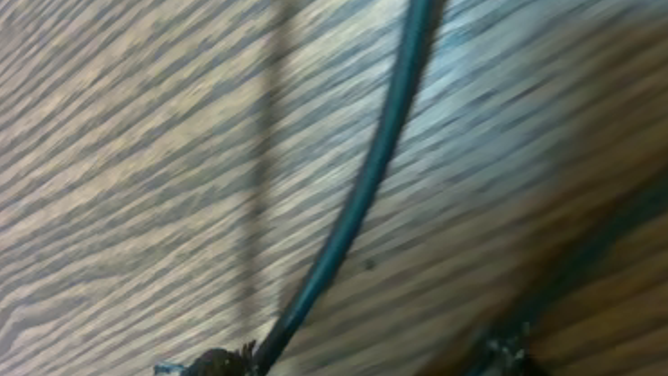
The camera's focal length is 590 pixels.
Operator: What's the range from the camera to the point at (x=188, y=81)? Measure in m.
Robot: That's 0.115 m.
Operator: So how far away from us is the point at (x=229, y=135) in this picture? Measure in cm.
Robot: 11.3 cm, roughly.
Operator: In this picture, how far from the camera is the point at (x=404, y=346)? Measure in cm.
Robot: The point at (x=404, y=346) sits about 10.5 cm away.
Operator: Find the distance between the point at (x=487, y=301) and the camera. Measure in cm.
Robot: 9.6 cm.
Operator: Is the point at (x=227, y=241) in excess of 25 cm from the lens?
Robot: No.
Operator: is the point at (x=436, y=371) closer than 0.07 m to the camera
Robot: No.
